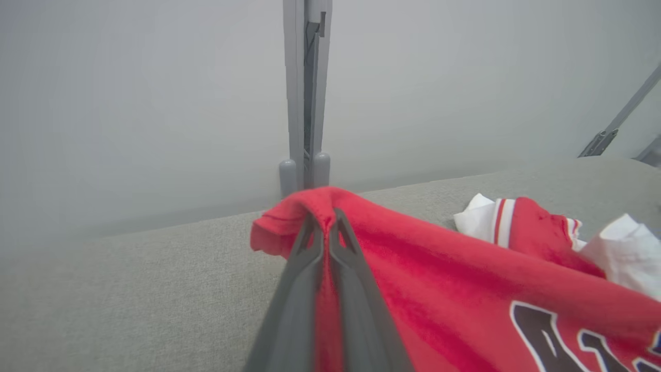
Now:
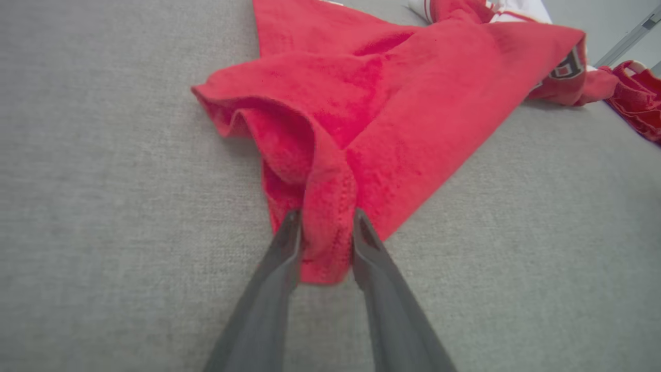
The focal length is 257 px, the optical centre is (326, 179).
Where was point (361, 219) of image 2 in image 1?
moved
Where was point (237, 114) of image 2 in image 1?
moved
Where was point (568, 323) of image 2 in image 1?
out of view
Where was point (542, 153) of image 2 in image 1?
out of view
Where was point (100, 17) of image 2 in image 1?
out of view
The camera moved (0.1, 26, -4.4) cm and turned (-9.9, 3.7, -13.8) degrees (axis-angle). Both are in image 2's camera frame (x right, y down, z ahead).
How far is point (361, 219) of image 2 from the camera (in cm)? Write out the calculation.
Same point in image 1: it moved, so can't triangulate
Estimated depth ≈ 8.6 cm
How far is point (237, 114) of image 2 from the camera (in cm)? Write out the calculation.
Same point in image 1: it moved, so can't triangulate
Estimated depth ≈ 10.5 cm
